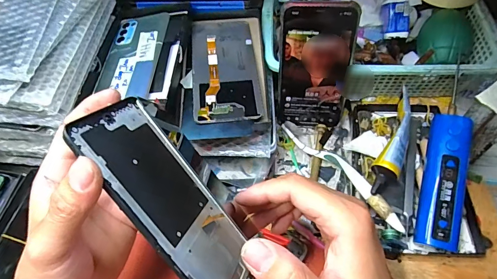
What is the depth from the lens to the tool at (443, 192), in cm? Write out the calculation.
Edge pixels: (451, 114), (435, 248)
Actual size parallel to the image plane ≈ 13.1 cm
Apparent size = √((451 − 435)² + (248 − 114)²) = 135 px
Focal length ≈ 340 px
Distance = focal length × actual size ÷ apparent size = 340 × 13.1 ÷ 135 = 33.0 cm
